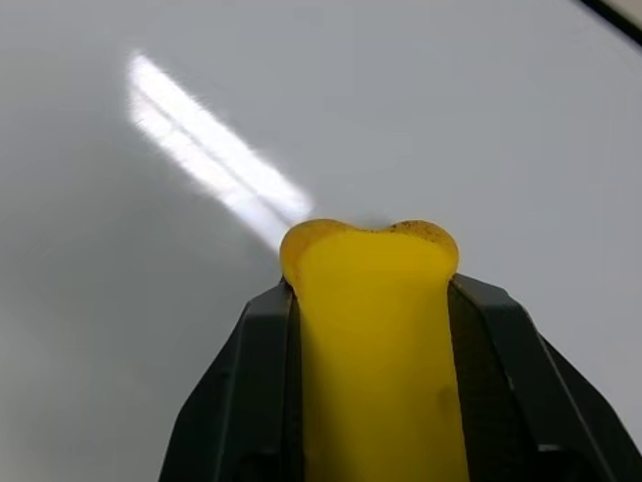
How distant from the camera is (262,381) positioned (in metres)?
0.068

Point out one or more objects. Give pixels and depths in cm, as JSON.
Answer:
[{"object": "eraser", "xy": [377, 377], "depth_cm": 8.8}]

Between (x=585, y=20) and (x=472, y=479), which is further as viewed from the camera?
(x=585, y=20)

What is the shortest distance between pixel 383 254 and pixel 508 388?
3.6 cm

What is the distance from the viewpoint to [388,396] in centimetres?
8.7

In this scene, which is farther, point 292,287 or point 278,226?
point 278,226

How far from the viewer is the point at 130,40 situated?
130 mm

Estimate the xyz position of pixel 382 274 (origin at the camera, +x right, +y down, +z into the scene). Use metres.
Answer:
(0.011, 0.006, 0.095)

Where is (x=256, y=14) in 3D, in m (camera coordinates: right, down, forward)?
(-0.015, -0.054, 0.131)

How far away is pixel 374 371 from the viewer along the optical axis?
0.089 meters

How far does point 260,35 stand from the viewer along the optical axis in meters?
0.130

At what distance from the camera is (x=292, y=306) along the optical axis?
88 millimetres

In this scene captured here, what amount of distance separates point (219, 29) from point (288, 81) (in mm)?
21

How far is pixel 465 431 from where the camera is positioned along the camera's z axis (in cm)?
8.4

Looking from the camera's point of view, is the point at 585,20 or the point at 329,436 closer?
the point at 329,436

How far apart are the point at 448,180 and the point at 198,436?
0.085m

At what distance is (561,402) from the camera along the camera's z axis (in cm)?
6.5

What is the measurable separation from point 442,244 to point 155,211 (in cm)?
6.4
